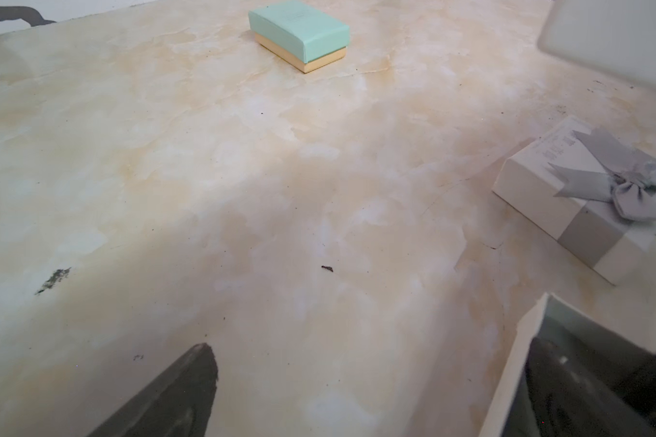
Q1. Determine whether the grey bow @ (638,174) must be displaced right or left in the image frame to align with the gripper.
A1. left

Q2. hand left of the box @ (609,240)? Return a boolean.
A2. true

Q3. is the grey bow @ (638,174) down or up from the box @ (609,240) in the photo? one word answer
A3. up

